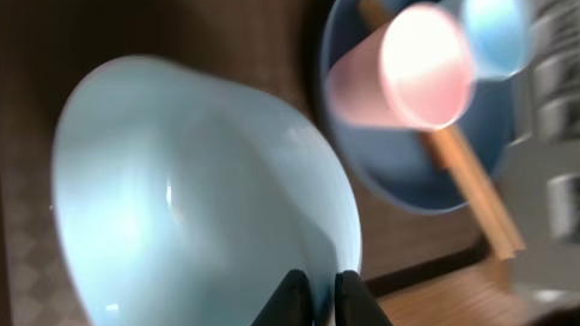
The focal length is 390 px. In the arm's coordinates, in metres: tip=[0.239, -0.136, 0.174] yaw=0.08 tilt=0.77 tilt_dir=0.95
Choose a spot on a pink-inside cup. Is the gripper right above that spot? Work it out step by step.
Pink-inside cup: pixel (401, 80)
Going straight down, the gripper lands at: (169, 230)
Error right in the image: about 0.113 m
Error up in the image: about 0.093 m
Image right, in the arm's axes = (cos(yaw), sin(yaw)) = (cos(0.08), sin(0.08)) = (0.997, 0.080)
Image up, in the arm's axes = (-sin(yaw), cos(yaw)) = (-0.080, 0.997)
Move = error right * image right + error up * image up = 0.113 * (0.997, 0.080) + 0.093 * (-0.080, 0.997) = (0.105, 0.102) m
New position = tip + move = (0.239, -0.136) + (0.105, 0.102) = (0.344, -0.034) m
Distance to move = sqrt(0.105^2 + 0.102^2) = 0.146 m
Lined up (within 0.02 m)? 0.146 >= 0.02, so no
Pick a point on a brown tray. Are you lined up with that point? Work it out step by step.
Brown tray: pixel (62, 2)
Going straight down, the gripper lands at: (169, 230)
Error right in the image: about -0.066 m
Error up in the image: about 0.133 m
Image right, in the arm's axes = (cos(yaw), sin(yaw)) = (cos(0.08), sin(0.08)) = (0.997, 0.080)
Image up, in the arm's axes = (-sin(yaw), cos(yaw)) = (-0.080, 0.997)
Move = error right * image right + error up * image up = -0.066 * (0.997, 0.080) + 0.133 * (-0.080, 0.997) = (-0.076, 0.127) m
New position = tip + move = (0.239, -0.136) + (-0.076, 0.127) = (0.163, -0.009) m
Distance to move = sqrt((-0.076)^2 + 0.127^2) = 0.148 m
Lined up (within 0.02 m)? 0.148 >= 0.02, so no
